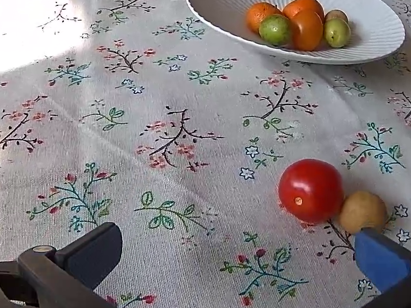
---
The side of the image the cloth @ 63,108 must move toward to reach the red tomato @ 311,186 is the right.
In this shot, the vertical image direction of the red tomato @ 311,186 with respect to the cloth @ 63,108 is down.
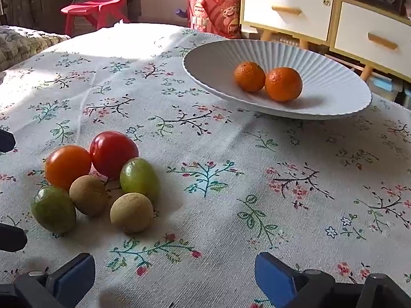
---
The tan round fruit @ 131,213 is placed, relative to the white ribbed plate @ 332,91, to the left in this shot.
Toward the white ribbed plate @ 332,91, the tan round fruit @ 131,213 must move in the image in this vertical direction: up.
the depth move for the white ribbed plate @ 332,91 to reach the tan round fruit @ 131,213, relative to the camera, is closer
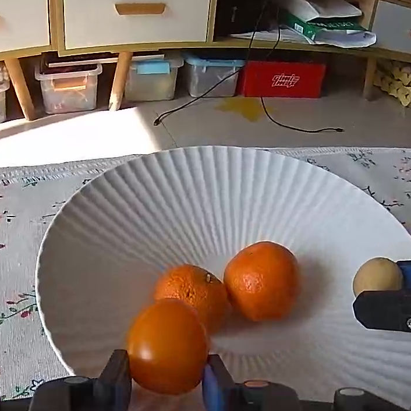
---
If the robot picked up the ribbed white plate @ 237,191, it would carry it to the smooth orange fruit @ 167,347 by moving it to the left in the frame.
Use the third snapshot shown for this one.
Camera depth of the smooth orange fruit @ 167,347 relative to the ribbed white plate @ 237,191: closer.
